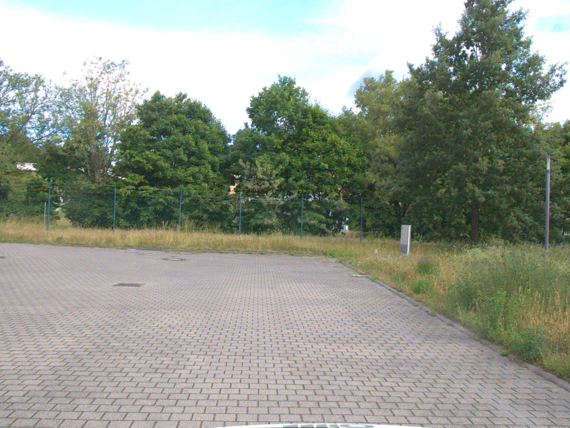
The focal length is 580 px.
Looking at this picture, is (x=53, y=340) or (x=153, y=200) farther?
(x=153, y=200)

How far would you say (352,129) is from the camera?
136 ft

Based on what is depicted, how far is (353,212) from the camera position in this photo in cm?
4015

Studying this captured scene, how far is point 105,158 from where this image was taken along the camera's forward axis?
1841 inches

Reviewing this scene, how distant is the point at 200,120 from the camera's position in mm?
42923

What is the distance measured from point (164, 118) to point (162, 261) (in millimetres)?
25219

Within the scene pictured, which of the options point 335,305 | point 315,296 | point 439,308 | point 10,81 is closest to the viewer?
point 439,308

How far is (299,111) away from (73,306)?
109 ft

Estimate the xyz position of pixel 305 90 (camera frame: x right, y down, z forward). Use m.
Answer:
(1.54, -9.07, 44.14)

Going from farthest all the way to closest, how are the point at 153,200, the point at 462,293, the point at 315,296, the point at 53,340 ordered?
the point at 153,200 > the point at 315,296 > the point at 462,293 > the point at 53,340

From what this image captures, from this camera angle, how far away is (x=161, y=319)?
848 centimetres

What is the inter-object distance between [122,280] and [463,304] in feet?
27.5

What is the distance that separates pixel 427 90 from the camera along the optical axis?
24991 millimetres

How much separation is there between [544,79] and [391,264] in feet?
43.4

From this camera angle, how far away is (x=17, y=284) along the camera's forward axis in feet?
39.4

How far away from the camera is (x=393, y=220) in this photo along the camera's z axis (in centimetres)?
4075

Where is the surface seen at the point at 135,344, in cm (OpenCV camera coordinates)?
(-172, 143, 668)

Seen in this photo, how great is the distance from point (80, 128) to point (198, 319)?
107 ft

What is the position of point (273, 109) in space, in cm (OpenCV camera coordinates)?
(-81, -716, 4143)

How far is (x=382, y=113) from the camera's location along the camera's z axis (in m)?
41.6

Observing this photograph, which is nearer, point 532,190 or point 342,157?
point 532,190

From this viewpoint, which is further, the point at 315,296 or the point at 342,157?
the point at 342,157

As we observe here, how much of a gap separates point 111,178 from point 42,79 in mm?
8557
